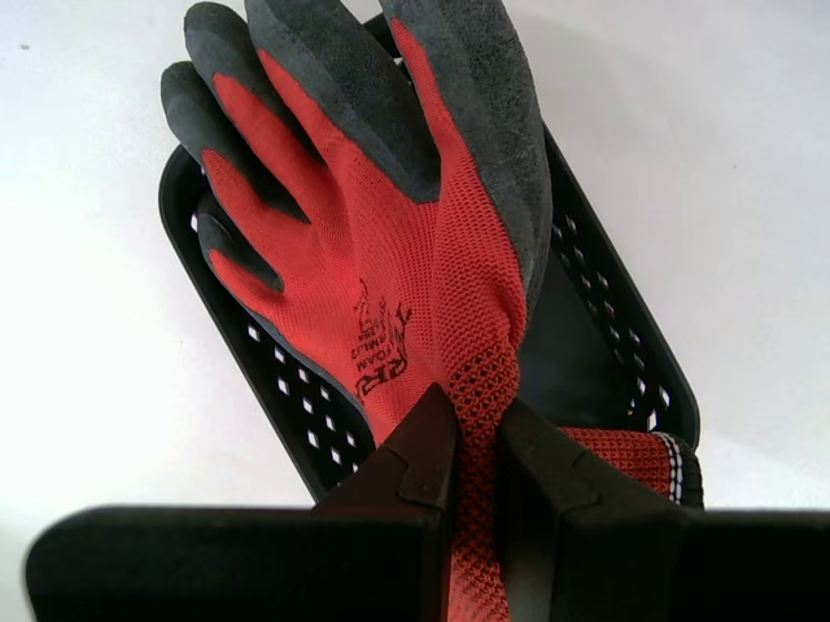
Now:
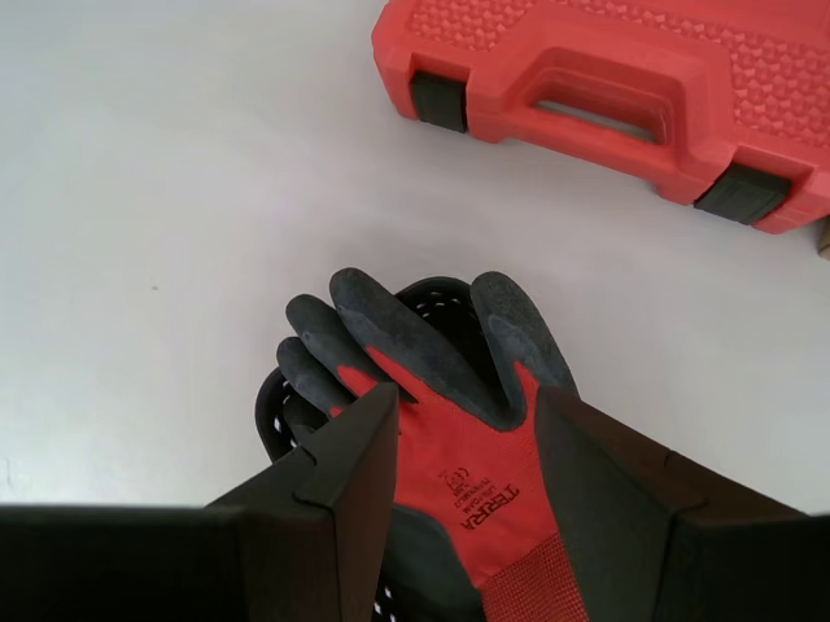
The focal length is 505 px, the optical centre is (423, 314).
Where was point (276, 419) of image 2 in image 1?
[193, 216]
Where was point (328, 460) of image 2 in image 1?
on the gripper
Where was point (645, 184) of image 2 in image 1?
out of view
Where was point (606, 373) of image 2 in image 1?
[644, 176]
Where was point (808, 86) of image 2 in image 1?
out of view
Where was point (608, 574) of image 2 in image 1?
on the gripper
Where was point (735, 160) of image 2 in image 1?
out of view
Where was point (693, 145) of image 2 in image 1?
out of view
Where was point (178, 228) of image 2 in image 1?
out of view
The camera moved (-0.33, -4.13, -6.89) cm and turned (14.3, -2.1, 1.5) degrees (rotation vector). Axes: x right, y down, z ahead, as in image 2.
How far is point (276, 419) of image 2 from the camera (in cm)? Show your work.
Match in image 1: (193, 216)
Lens distortion: small
Without the rotation = (193, 216) rotated by (-14.3, 2.1, -1.5) degrees = (218, 349)
Shift in y = 349 − 419 = -70 px
Pixels from centre = 349 − 314 = 35 px
Depth = (focal length × move down − pixels from centre × move ahead) ÷ shift = (505 × (-4.13) − 35 × (-6.89)) ÷ (-70) = (-2085.65 − (-241.15)) ÷ (-70) = -1844.5 ÷ (-70) = 26.4 cm
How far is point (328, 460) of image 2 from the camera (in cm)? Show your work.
Match in image 1: it moves with the camera, so can't triangulate
Depth by eye ≈ 6.9 cm
